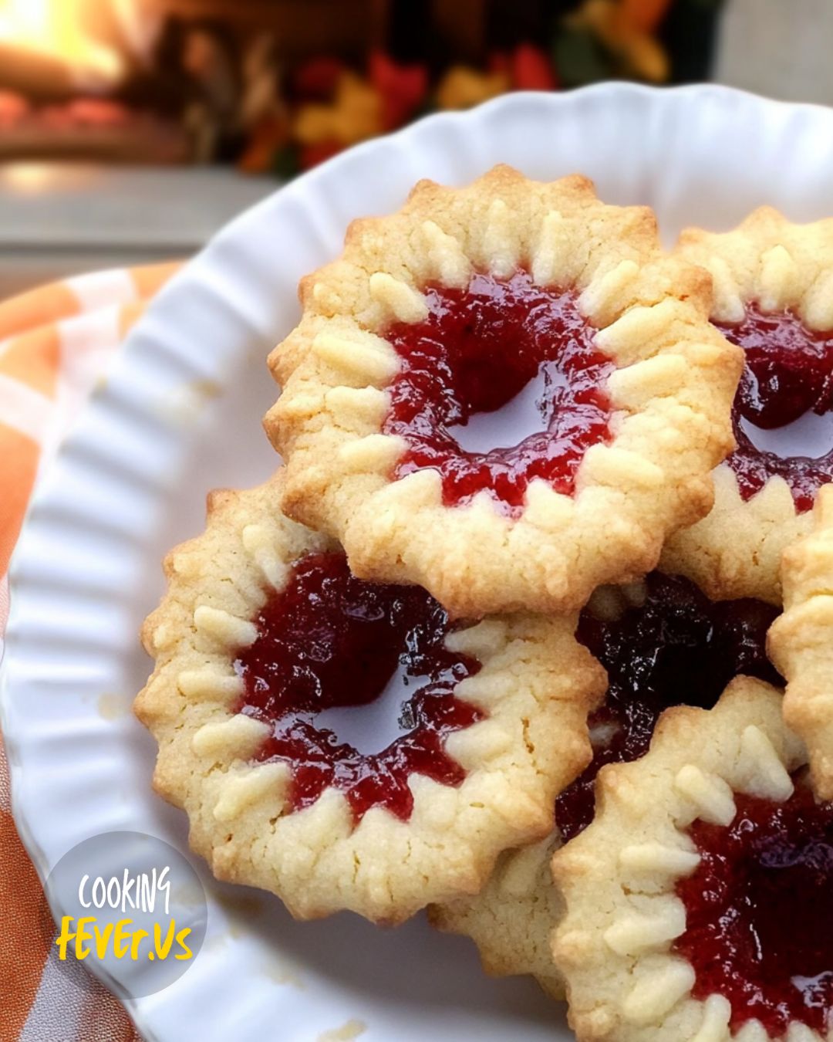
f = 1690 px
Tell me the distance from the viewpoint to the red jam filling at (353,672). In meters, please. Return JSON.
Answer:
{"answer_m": 0.228}
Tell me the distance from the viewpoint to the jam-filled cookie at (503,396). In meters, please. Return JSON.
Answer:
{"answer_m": 0.228}
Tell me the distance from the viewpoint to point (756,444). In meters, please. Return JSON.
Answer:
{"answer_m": 0.232}
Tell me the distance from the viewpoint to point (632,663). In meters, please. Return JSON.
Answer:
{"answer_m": 0.234}
